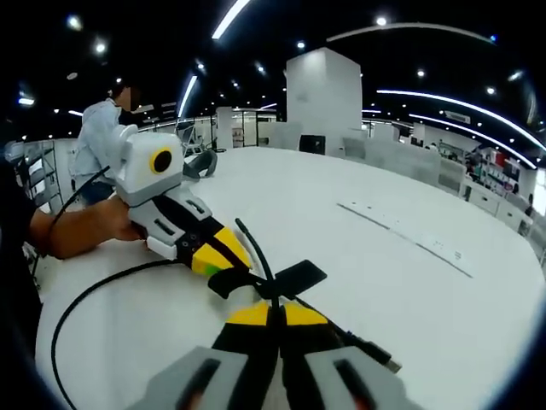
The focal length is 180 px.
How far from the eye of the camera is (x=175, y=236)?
0.502 feet

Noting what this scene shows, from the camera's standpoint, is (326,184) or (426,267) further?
(326,184)

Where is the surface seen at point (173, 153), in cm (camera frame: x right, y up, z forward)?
(-9.4, 6.1, 14.0)

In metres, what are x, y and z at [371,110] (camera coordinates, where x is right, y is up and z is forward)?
(3.568, 3.975, 5.046)

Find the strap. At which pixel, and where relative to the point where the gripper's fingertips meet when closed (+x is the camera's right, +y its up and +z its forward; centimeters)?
[294,278], offset (0.9, -0.6, 4.9)

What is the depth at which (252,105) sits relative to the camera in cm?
604.5

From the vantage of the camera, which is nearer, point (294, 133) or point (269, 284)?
point (269, 284)

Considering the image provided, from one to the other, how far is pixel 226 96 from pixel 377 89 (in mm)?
4922

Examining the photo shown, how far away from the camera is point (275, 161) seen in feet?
2.829

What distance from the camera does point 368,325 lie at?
0.389 feet

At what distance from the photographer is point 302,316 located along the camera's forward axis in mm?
85

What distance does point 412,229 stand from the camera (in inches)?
10.13

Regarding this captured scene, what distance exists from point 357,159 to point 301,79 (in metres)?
1.814

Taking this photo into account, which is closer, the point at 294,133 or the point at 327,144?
the point at 294,133

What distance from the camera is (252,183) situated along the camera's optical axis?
1.643 feet

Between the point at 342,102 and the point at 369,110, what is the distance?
3951mm

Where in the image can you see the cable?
(70, 308)

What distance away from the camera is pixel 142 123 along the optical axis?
490.7 centimetres

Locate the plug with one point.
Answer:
[384, 359]

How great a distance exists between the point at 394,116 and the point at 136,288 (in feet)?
25.192
